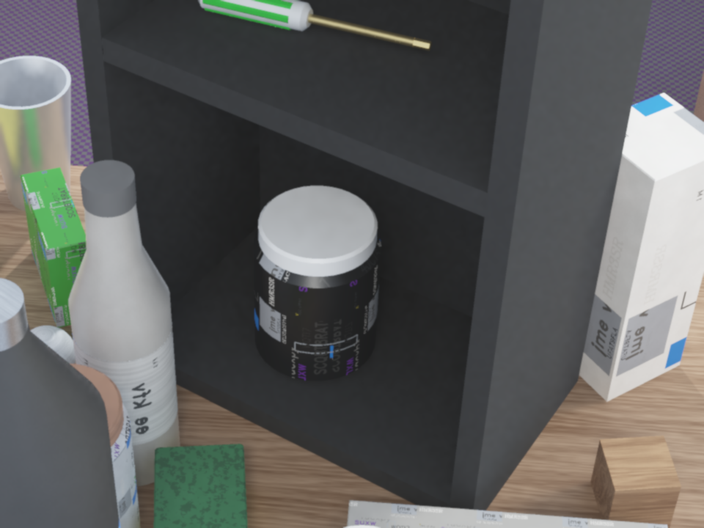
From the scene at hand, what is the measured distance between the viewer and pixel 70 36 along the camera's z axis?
8.958 feet

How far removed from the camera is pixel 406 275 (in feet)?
3.492

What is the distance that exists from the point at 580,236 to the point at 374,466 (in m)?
0.201

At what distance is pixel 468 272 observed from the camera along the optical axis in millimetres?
1028

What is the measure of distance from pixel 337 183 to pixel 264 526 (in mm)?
257

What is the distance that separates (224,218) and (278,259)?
142 mm

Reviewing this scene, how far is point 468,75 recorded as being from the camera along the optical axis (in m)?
0.834

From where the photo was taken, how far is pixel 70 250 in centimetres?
101.1

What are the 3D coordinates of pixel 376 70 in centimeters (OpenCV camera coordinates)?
(1.4, -11.0, 83.5)

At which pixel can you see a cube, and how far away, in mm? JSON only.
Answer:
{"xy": [635, 480], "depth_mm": 911}

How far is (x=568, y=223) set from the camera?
0.851 metres

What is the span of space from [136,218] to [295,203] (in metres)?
0.159

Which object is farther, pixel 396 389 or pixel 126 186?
pixel 396 389

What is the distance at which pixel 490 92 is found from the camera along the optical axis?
82.3cm

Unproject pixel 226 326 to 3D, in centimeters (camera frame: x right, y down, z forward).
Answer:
(-8.9, 4.4, 103.7)

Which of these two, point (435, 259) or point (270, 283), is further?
point (435, 259)

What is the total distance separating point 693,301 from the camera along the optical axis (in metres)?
1.001

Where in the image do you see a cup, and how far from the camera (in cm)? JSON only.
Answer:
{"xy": [35, 125], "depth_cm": 108.3}
